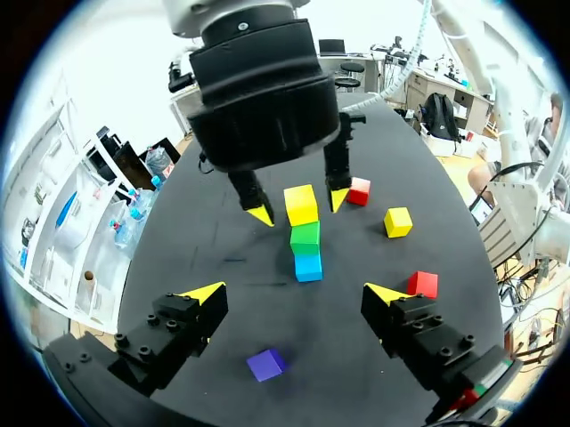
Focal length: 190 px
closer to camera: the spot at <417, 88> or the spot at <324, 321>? spot at <324, 321>
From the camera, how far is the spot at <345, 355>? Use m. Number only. 0.16
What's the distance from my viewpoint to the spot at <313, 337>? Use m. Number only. 0.18
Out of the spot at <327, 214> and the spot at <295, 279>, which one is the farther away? spot at <327, 214>
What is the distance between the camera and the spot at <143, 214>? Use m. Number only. 0.91
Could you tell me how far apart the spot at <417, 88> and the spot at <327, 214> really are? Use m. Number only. 1.98
